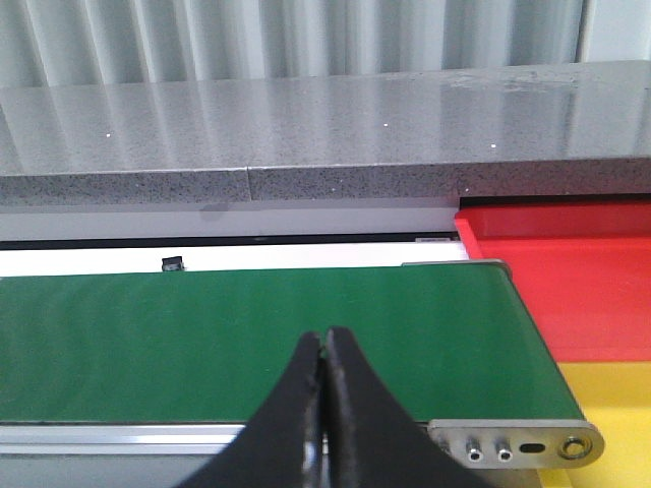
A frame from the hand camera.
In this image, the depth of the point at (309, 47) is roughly 94.5 centimetres.
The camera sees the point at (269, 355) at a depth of 29.6 centimetres.
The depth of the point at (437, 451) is 6.8 centimetres.
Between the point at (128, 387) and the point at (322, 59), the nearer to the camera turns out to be the point at (128, 387).
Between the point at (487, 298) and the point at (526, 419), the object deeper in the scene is the point at (487, 298).
